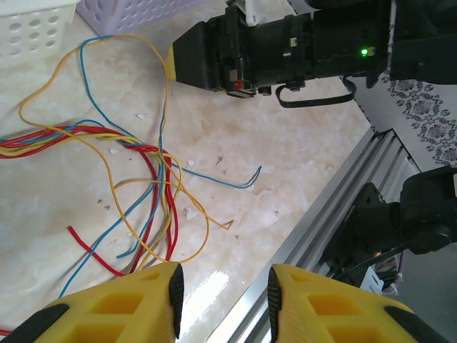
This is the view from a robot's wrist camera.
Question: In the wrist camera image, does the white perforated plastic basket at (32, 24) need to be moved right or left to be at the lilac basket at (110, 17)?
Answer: right

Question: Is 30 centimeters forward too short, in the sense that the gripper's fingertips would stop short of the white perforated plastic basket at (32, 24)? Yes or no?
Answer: no

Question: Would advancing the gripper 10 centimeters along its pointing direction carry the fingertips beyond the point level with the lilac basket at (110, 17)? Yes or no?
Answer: no

